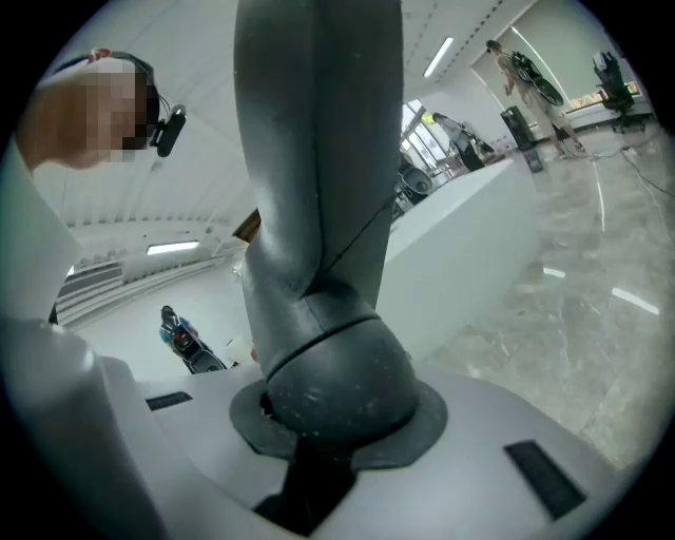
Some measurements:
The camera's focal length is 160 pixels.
- How far off is the spot at <228, 178> from whoever took this picture? Reply in plain English.
- I'd estimate 2.3m.
- is the camera less than 1m away from the spot at <458, 371>
- Yes
- Report the depth value at the spot at <406, 219>. Reply in plain English.
- 1.1m, roughly.
- From where this photo was taken, how far away is the spot at <235, 204>? Reply in plain English.
- The camera is 3.1m from the spot at <235, 204>.
- Which object, the spot at <239, 287> or the spot at <407, 272>, has more distance to the camera? Reply in plain English.
- The spot at <239, 287> is further away.
